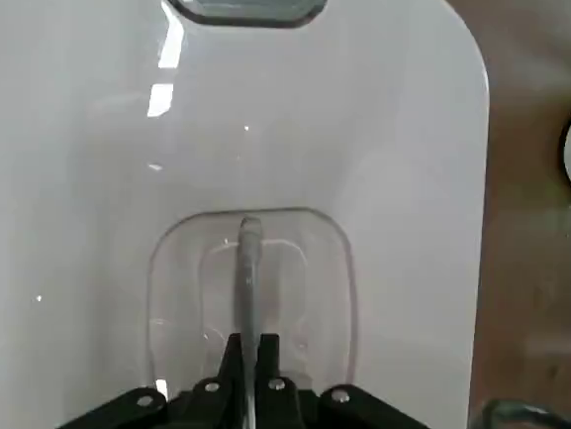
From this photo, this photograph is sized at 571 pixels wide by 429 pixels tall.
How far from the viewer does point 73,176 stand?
145 millimetres

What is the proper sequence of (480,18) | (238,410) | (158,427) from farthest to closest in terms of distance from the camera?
(480,18) → (238,410) → (158,427)

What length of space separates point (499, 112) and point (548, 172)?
0.428 ft

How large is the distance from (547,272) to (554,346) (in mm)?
133

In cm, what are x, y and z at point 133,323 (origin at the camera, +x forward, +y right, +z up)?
(15.9, -6.4, -4.6)

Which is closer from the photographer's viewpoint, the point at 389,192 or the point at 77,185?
the point at 77,185

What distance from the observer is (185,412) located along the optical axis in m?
0.09

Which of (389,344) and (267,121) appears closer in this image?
(267,121)

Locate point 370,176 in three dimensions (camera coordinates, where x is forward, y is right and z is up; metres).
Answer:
(0.170, 0.037, 0.017)

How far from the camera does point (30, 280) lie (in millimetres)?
142

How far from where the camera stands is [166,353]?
0.16m

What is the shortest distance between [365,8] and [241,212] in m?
0.10

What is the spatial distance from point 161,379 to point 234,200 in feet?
0.28

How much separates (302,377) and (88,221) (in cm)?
11.8

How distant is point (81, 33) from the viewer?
13.6cm

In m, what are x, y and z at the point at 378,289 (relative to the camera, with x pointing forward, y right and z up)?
(0.176, 0.043, -0.034)

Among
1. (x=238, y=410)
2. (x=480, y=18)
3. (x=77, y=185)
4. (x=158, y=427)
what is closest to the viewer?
(x=158, y=427)

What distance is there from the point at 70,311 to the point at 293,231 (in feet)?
0.32

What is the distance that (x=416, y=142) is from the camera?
0.17 meters

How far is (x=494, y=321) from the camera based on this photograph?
58.3 centimetres

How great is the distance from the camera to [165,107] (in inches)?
5.89

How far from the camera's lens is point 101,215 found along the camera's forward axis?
0.15m

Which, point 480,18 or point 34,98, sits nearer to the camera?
point 34,98
